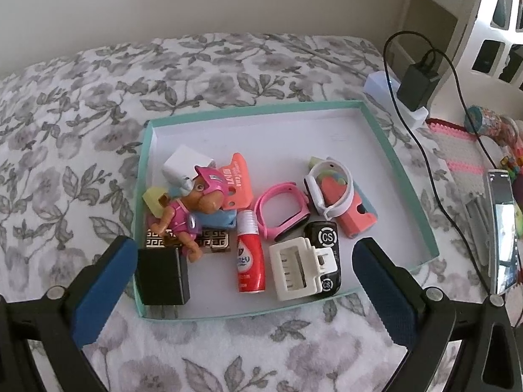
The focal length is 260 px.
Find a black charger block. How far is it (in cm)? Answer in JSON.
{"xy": [163, 276], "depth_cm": 19.2}
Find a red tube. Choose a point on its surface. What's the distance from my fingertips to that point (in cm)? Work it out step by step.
Where the fingertips would meet: at (244, 233), depth ≈ 12.9 cm
Red tube: at (249, 261), depth ≈ 20.9 cm
Forward = object depth - fingertip depth = 20.9 - 12.9 = 8.0 cm
Right of the fingertips ≈ 0.5 cm
Down from the fingertips ≈ 4.8 cm
Distance = sqrt(forward^2 + right^2 + down^2) = sqrt(8.0^2 + 0.5^2 + 4.8^2) = 9.3 cm
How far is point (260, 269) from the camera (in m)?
0.206
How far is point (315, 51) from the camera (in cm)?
46.0
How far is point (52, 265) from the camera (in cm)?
22.0
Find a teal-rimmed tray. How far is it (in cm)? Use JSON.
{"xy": [394, 162], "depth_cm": 27.6}
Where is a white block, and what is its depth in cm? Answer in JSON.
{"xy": [183, 162], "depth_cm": 27.1}
